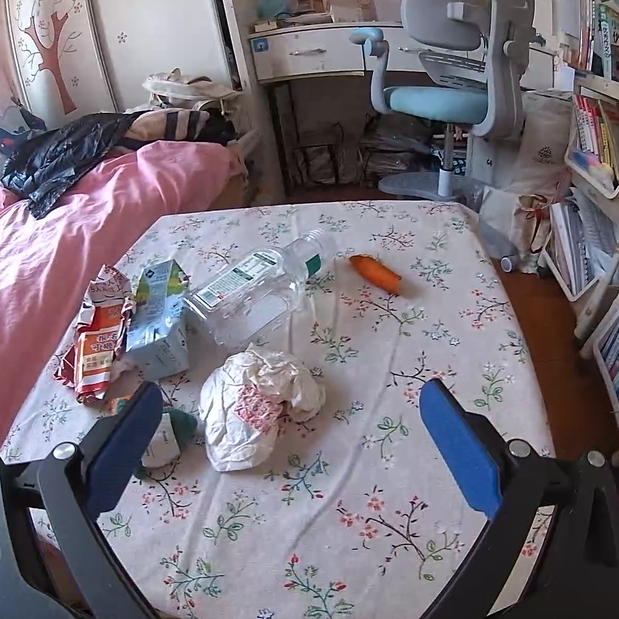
Give the depth of the bottle at pixel (248, 298) relative to the camera. Tell me briefly.
Roughly 10.1 inches from the viewpoint.
Quick check: width of the bottle at pixel (248, 298)? Tell me briefly.
About 2.8 inches, judging by the image.
